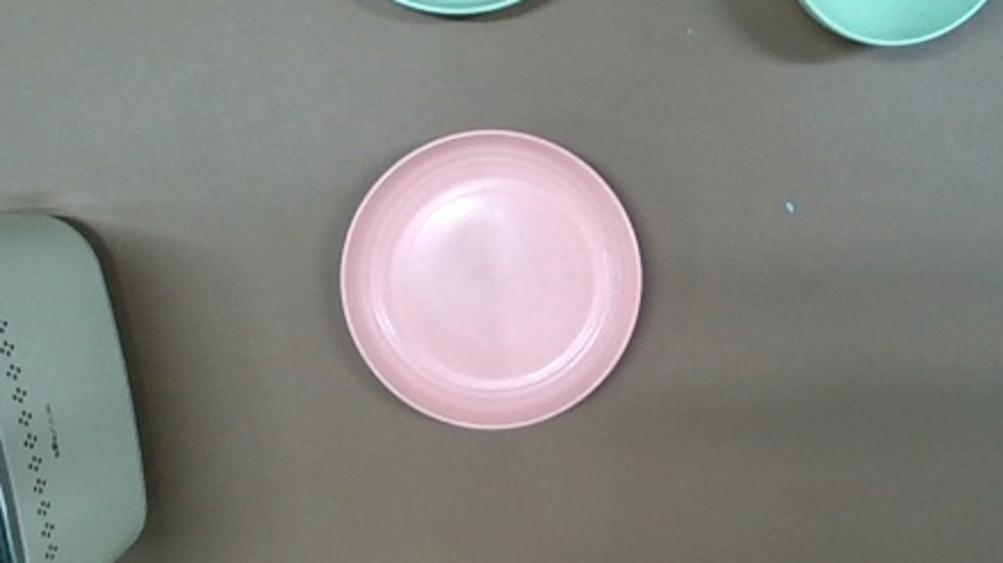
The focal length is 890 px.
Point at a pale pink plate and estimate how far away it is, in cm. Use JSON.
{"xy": [493, 276], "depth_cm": 59.9}
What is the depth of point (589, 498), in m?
0.627
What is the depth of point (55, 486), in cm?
50.8
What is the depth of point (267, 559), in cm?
64.5
